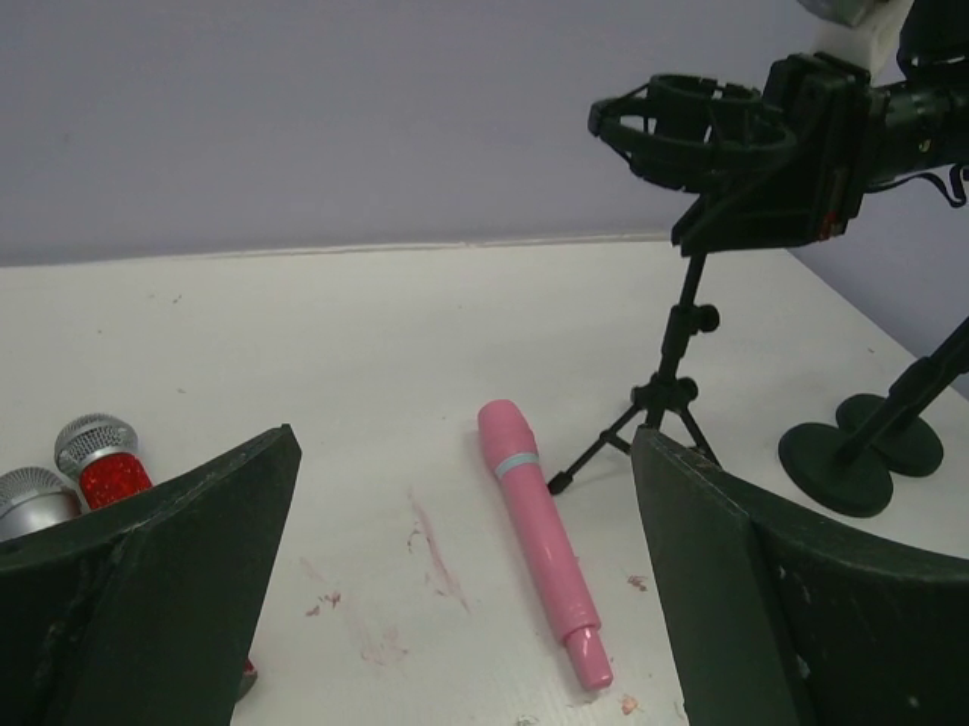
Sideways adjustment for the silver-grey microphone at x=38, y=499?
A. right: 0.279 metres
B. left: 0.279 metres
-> B
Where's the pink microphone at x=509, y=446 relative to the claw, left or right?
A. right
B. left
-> A
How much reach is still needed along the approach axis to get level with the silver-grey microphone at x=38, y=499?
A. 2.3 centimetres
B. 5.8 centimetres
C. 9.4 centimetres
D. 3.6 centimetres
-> C
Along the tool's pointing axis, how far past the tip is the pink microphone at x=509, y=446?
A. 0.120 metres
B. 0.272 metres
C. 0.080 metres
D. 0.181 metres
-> D
